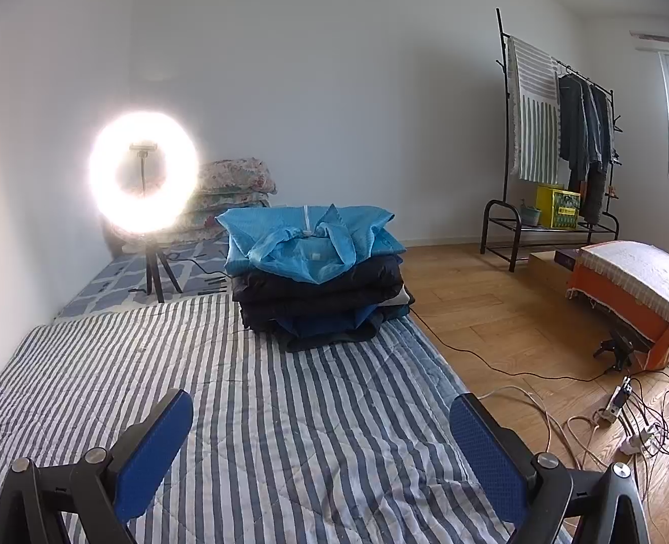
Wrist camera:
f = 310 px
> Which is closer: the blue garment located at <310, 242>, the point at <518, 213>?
blue garment located at <310, 242>
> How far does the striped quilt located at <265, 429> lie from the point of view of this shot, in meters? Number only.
0.363
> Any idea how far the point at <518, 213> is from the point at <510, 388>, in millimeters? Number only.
1127
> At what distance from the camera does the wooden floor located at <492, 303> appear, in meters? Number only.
1.283
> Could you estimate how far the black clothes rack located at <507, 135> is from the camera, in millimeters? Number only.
1512
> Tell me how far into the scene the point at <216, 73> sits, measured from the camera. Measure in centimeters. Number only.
136.6
